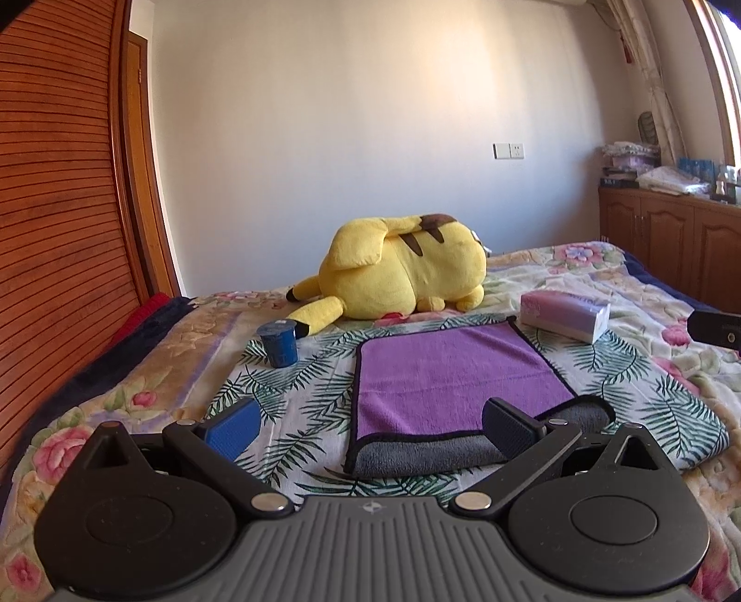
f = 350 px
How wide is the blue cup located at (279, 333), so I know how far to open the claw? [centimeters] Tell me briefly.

In reality, the blue cup located at (279, 333) is 5.3cm wide.

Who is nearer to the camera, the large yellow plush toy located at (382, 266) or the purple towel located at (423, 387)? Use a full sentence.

Of the large yellow plush toy located at (382, 266) and the purple towel located at (423, 387), the shallower in depth is the purple towel.

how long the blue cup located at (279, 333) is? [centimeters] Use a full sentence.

The object referred to as the blue cup located at (279, 333) is roughly 7.6cm long.

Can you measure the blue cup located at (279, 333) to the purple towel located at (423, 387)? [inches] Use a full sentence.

Measured point to point, the blue cup located at (279, 333) and the purple towel located at (423, 387) are 9.3in apart.

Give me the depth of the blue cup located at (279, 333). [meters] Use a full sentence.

The blue cup located at (279, 333) is at a depth of 0.519m.

